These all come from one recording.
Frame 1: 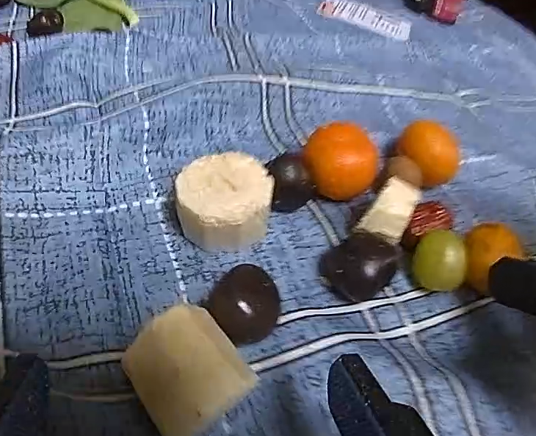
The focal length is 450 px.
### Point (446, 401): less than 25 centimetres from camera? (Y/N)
Y.

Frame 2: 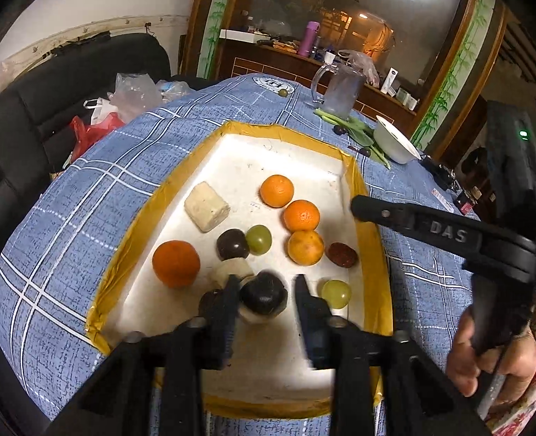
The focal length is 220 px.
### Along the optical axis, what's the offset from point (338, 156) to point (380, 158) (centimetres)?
13.4 centimetres.

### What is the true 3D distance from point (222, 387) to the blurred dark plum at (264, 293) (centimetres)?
7.8 centimetres.

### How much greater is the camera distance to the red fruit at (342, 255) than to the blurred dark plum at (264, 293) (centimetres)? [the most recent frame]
8.5 centimetres.

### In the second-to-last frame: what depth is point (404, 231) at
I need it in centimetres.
19.2 centimetres.

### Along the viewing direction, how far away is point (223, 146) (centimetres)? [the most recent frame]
27.7 centimetres.

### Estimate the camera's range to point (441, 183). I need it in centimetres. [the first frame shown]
23.5 centimetres.

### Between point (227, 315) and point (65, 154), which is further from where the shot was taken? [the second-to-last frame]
Point (65, 154).

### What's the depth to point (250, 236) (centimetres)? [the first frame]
17.8 centimetres.

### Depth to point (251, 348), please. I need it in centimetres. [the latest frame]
13.4 centimetres.

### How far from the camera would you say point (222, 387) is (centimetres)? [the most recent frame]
10.9 centimetres.

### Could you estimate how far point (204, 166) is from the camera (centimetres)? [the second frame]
24.2 centimetres.

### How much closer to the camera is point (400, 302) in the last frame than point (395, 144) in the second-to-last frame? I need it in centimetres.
6.0 centimetres.

